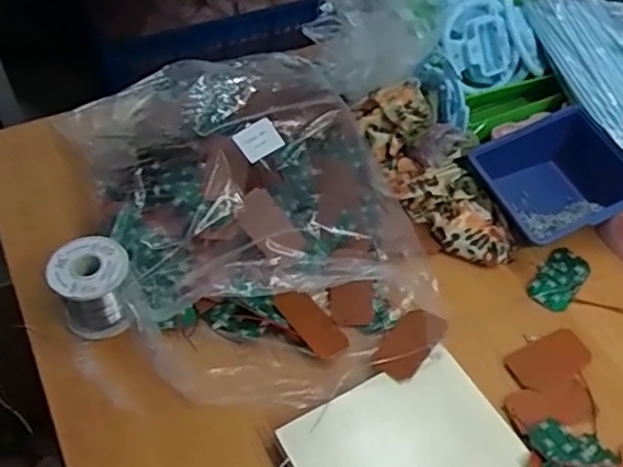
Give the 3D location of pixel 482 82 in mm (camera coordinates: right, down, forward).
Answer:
(192, -169, 714)

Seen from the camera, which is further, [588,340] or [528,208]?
[528,208]

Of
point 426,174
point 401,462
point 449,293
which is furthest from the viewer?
point 426,174

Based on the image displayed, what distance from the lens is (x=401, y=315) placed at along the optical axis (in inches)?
21.99

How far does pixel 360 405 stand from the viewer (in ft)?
1.621

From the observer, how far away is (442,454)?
1.549 ft

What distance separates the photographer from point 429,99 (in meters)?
0.647

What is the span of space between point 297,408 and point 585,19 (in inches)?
21.21

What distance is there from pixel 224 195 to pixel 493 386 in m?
0.279

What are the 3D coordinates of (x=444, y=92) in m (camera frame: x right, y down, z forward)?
(0.134, -0.142, 0.640)

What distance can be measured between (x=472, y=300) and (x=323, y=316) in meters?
0.136

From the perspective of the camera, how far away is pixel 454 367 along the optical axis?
0.518 metres

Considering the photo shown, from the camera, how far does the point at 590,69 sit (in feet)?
2.268

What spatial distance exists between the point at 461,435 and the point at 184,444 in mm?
209

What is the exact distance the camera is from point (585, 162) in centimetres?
68.9

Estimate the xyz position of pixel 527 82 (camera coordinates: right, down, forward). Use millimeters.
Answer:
(246, -172, 725)

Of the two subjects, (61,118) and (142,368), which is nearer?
(142,368)

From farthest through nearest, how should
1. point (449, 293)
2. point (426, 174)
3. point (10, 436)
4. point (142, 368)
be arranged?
point (10, 436) → point (426, 174) → point (449, 293) → point (142, 368)

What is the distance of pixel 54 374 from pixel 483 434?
1.132 ft

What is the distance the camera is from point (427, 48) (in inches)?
25.72

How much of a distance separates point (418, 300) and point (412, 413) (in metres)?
0.108

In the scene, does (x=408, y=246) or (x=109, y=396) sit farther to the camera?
(x=408, y=246)

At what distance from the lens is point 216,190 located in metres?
0.556
